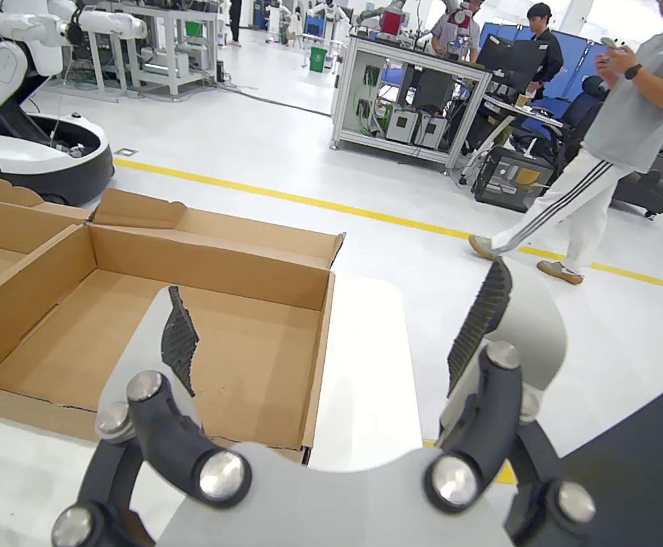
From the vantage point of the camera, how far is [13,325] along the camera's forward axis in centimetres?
30.8

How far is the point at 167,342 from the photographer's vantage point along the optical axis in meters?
0.10

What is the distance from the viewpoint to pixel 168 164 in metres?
2.11

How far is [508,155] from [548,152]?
47.9 cm

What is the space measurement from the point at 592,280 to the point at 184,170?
2.89 meters

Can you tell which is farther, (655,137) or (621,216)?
(621,216)

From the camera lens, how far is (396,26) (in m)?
2.46

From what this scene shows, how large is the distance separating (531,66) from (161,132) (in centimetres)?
298.2

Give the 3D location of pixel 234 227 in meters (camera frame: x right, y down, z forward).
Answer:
(-0.194, -0.088, 0.603)

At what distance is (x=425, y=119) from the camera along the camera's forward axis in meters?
2.66

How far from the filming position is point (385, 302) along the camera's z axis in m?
0.45

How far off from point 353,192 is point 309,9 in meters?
5.38

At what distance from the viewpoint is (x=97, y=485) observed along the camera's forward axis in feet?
0.23

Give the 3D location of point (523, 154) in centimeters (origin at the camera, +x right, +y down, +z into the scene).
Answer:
(158.0, -98.9, 244.2)

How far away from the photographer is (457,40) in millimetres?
2653

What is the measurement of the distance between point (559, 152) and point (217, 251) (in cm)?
310.6

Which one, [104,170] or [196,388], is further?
[104,170]

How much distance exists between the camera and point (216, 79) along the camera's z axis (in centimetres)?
380.3

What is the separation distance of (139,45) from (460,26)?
320.5cm

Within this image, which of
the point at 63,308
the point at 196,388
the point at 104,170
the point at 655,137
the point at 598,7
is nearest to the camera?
the point at 196,388

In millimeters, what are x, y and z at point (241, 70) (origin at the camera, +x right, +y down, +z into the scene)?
(-1330, -2907, 4352)

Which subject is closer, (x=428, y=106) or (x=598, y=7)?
(x=428, y=106)

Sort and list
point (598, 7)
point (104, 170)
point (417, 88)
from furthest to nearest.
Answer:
point (598, 7) → point (417, 88) → point (104, 170)
